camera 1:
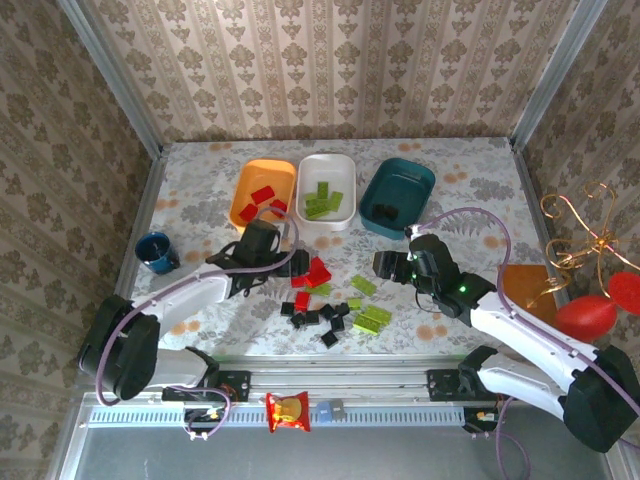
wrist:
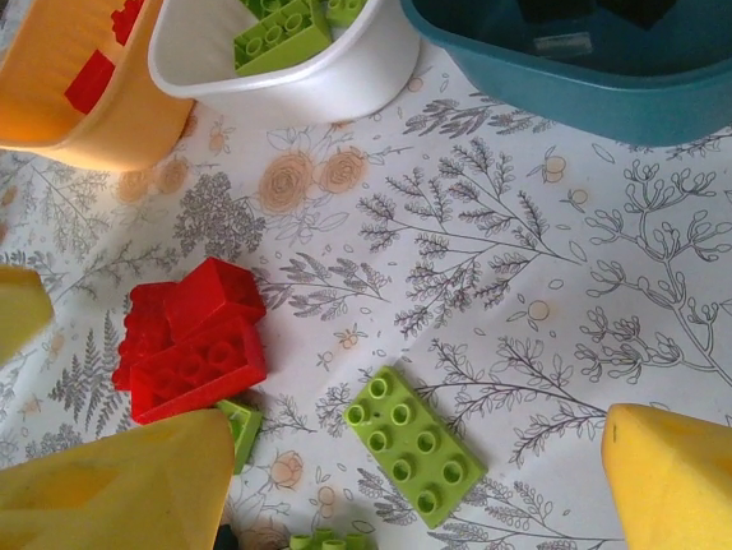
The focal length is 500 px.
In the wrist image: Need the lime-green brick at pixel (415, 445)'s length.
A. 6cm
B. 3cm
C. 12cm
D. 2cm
A
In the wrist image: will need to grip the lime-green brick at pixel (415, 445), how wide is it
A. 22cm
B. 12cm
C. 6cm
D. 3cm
D
